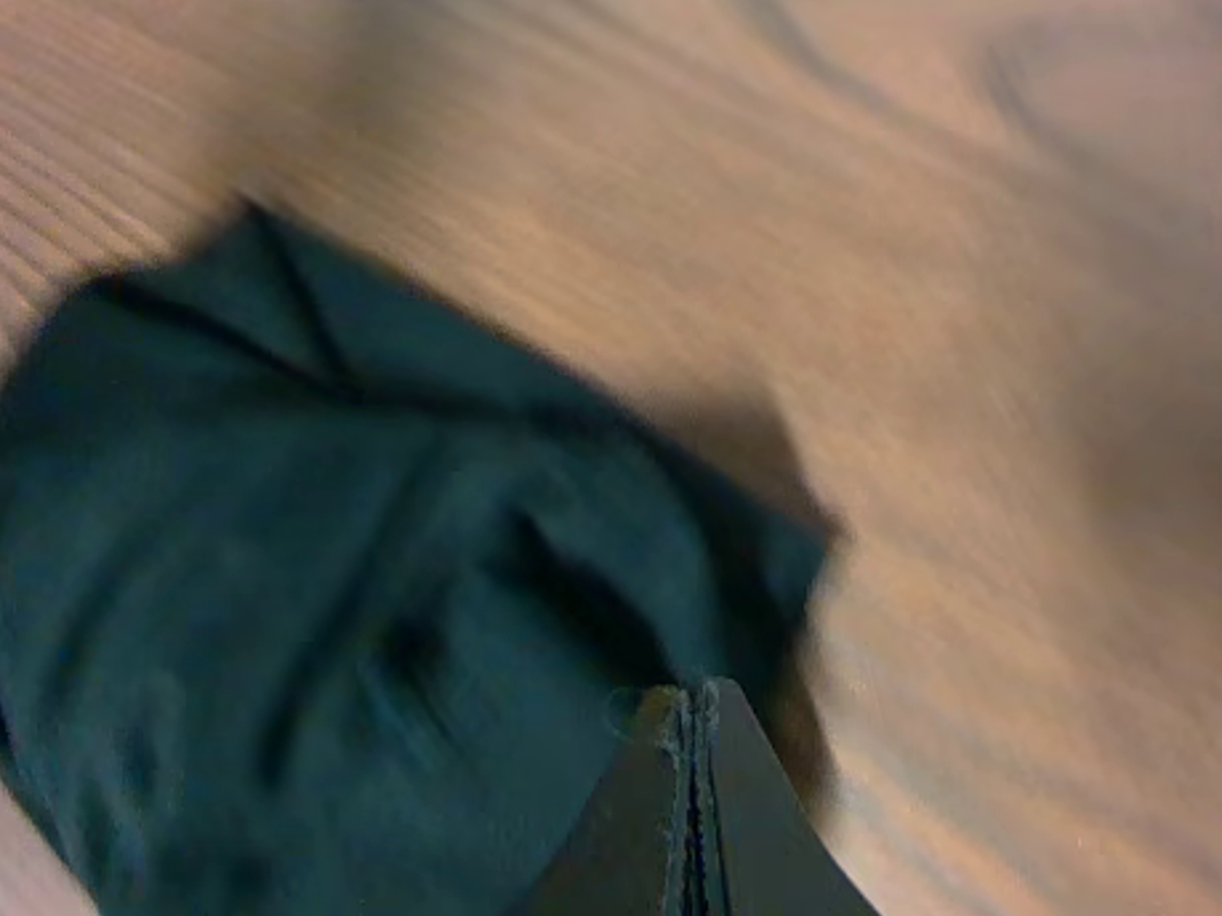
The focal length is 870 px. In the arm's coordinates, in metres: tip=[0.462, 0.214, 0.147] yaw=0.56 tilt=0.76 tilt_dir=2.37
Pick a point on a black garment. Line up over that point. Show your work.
Black garment: at (320, 560)
Where the gripper would land: (815, 727)
Gap right in the image ≈ -0.144 m
Gap up in the image ≈ 0.047 m
Image right, in the arm's axes = (cos(yaw), sin(yaw)) = (cos(0.56), sin(0.56)) = (0.847, 0.531)
Image up, in the arm's axes = (-sin(yaw), cos(yaw)) = (-0.531, 0.847)
Move = gap right × image right + gap up × image up = -0.144 × (0.847, 0.531) + 0.047 × (-0.531, 0.847) = (-0.147, -0.037) m
Target = tip + move = (0.462, 0.214) + (-0.147, -0.037) = (0.315, 0.177) m
Length of the move = √((-0.147)² + (-0.037)²) = 0.152 m
Already lined up (within 0.02 m)? 0.152 ≥ 0.02, so no
